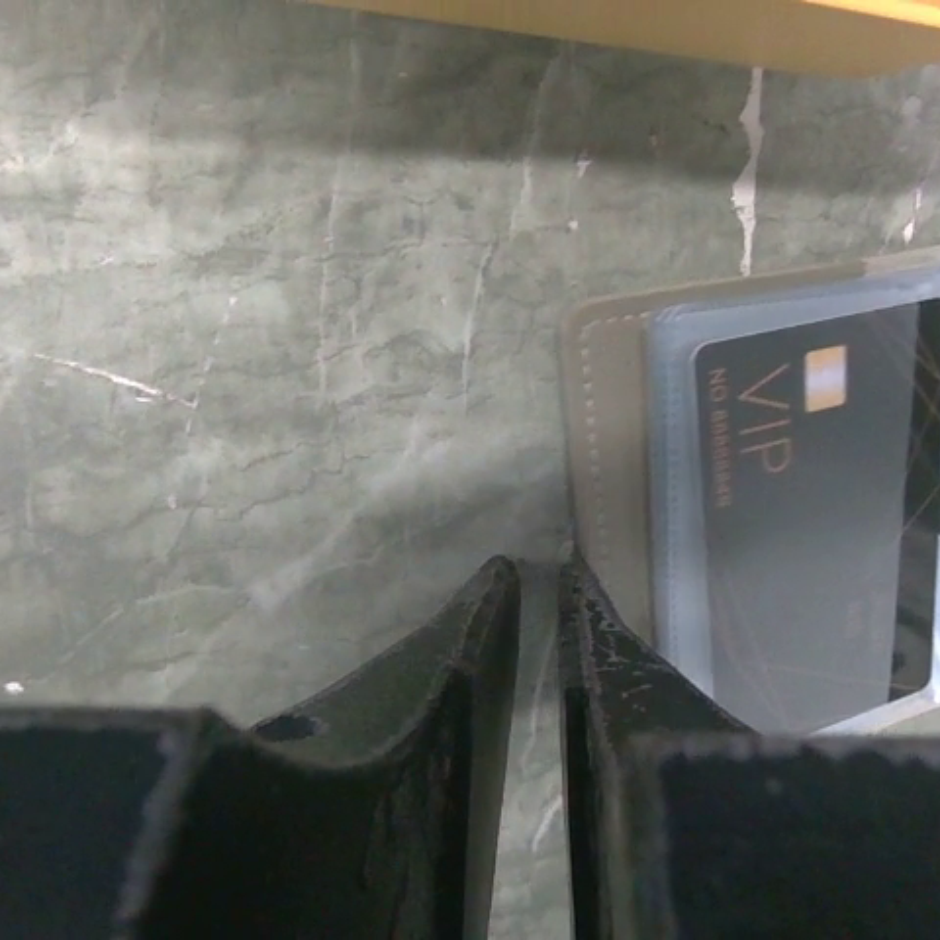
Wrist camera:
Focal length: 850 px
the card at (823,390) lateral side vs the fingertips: Right
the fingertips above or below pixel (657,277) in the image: Below
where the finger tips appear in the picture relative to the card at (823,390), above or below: Below
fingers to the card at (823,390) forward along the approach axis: 3 centimetres
